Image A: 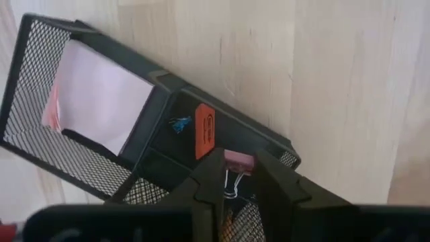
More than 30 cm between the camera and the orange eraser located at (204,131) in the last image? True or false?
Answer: False.
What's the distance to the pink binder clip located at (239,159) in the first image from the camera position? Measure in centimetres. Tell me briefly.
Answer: Estimated at 9.9 cm.
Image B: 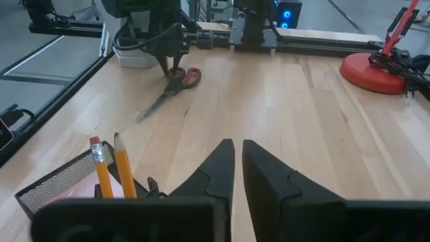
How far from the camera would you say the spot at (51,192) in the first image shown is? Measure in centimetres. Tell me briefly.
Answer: Depth: 23.9 cm.
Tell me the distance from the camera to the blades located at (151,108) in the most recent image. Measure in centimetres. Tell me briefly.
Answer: It's about 43.9 cm away.
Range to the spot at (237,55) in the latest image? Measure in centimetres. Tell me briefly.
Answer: About 61.9 cm.
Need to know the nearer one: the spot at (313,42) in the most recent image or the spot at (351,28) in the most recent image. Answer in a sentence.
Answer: The spot at (313,42) in the most recent image is the nearer one.
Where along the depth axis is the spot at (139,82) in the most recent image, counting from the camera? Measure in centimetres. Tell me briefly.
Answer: That's 50.5 cm.
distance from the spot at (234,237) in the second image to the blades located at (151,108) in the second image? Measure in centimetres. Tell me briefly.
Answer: 26.8 cm
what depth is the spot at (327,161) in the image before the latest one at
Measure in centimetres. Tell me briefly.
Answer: It's roughly 19.9 cm from the lens.
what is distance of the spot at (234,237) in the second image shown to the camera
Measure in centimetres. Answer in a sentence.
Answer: The camera is 27.0 cm from the spot at (234,237) in the second image shown.
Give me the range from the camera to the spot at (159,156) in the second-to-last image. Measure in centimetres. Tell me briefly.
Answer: 21.0 cm from the camera.
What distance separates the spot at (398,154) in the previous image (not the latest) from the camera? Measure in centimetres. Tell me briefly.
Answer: It's 19.1 cm away.
